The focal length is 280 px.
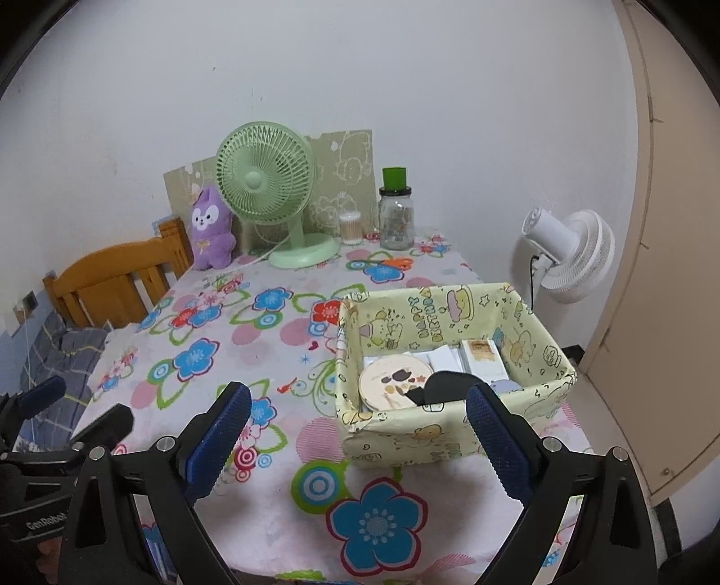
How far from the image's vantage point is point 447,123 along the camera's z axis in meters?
0.576

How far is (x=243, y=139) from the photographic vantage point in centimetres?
41.2

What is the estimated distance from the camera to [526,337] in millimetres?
243

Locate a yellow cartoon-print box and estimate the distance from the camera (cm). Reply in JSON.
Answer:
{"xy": [450, 432], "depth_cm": 17.5}

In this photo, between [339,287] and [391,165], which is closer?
[339,287]

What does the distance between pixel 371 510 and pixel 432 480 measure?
0.061 meters

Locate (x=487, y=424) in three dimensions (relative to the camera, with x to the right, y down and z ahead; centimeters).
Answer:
(4.7, 4.3, 8.8)

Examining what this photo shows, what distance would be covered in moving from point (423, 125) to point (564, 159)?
0.486m

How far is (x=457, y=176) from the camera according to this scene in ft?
2.156

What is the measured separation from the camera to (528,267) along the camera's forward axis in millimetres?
822

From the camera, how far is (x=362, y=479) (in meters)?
0.220

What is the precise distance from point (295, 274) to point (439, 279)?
11.49 inches

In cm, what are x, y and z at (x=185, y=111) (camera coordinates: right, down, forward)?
(-46.6, -53.2, 49.5)

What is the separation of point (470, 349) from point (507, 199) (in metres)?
0.622

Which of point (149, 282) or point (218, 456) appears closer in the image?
point (218, 456)

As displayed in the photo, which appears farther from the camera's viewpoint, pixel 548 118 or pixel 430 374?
pixel 548 118

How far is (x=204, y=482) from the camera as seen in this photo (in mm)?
62

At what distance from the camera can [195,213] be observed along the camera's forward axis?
1.990 ft

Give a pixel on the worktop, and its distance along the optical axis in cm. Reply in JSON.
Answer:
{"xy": [252, 517], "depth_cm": 18.7}

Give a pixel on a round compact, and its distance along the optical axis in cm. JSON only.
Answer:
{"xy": [391, 383], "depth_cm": 25.6}
